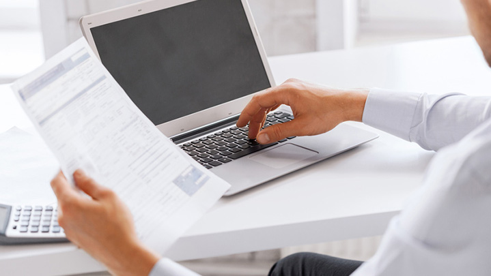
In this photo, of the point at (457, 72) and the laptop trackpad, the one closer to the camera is the laptop trackpad.
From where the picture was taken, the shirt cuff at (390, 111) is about 1.24 metres away.
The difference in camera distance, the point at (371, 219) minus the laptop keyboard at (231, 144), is -0.20 metres.
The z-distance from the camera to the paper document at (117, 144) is 1.05 metres.
